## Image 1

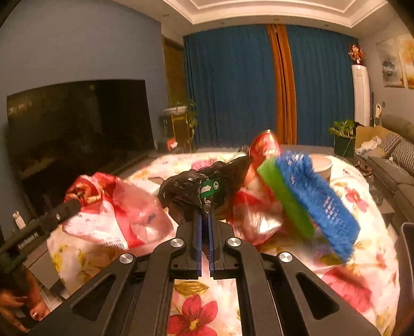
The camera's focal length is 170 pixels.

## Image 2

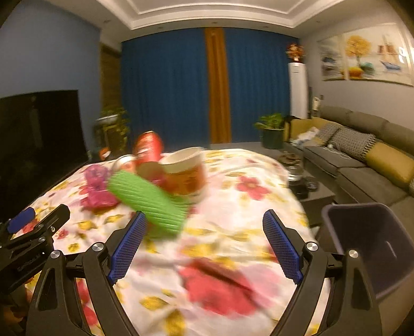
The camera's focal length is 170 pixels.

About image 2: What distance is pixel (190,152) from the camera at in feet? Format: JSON {"answer_ft": 0.9}
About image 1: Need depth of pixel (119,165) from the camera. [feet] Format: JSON {"answer_ft": 4.5}
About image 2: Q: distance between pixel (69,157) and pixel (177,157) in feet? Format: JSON {"answer_ft": 5.1}
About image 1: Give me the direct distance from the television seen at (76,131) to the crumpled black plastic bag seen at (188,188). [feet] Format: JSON {"answer_ft": 4.0}
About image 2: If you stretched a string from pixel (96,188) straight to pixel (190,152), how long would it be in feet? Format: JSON {"answer_ft": 0.7}
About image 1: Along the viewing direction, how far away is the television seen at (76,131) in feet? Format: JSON {"answer_ft": 2.9}
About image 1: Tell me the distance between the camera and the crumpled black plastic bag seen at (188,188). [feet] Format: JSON {"answer_ft": 0.4}
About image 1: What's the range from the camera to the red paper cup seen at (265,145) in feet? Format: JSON {"answer_ft": 0.9}
